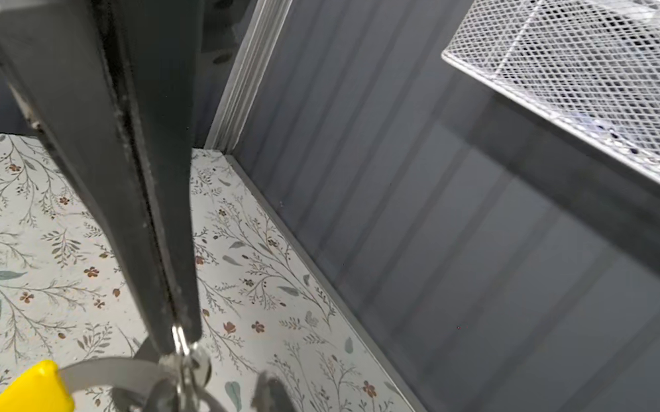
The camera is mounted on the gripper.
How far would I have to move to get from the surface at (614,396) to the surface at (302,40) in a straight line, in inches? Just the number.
23.5
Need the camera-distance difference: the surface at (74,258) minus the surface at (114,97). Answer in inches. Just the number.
15.8
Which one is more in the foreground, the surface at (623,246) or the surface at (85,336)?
surface at (85,336)
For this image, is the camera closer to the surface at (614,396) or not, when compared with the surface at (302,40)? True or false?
true
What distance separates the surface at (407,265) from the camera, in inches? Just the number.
25.9
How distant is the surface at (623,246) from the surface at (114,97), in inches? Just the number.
20.4
